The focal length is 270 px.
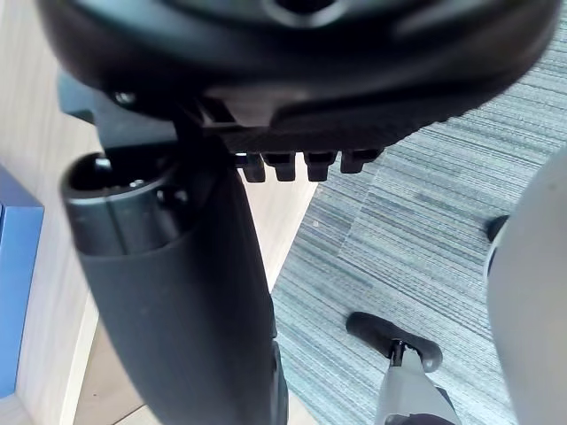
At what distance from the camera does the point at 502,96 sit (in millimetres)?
472

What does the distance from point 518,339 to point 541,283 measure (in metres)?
0.04

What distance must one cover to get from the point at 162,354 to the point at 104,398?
519 mm

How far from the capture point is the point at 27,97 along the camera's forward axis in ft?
1.07

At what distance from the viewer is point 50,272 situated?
0.991ft

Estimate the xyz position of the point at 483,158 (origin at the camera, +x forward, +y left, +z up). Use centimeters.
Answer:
(48.5, -35.4, 10.4)

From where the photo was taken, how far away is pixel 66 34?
4.0cm

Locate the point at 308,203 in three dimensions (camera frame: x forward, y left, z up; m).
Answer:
(0.637, -0.047, 0.028)

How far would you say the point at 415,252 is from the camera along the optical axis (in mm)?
538

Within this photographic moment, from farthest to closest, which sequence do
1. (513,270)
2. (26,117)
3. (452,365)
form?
(452,365) > (26,117) > (513,270)

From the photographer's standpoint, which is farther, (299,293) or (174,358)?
(299,293)

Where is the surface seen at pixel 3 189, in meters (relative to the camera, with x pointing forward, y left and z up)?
(0.316, 0.348, 0.031)

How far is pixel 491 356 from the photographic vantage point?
48.3 cm

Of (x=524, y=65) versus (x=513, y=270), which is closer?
(x=524, y=65)

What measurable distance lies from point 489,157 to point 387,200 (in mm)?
189

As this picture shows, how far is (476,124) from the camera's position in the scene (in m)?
0.49

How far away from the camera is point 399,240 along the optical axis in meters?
0.55

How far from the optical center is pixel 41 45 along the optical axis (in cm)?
31.0

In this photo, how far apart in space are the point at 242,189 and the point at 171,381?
4.8cm

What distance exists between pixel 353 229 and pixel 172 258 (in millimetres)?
569

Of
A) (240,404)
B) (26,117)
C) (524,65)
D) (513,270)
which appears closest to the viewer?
(524,65)

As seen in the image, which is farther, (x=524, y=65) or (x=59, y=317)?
(x=59, y=317)

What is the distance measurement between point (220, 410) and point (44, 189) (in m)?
0.37
